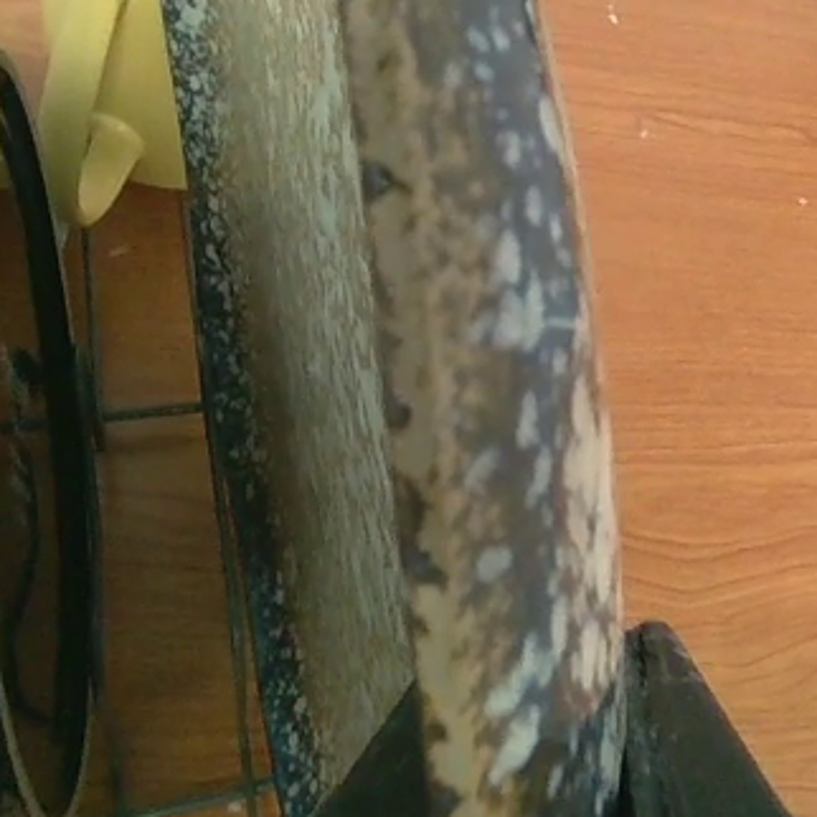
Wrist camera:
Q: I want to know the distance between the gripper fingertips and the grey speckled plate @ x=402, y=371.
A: 55 mm.
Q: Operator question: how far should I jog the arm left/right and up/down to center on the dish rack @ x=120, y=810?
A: Left by 107 mm / down by 145 mm.
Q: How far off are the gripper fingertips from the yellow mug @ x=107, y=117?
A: 254 mm.
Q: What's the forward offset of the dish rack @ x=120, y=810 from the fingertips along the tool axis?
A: 87 mm.
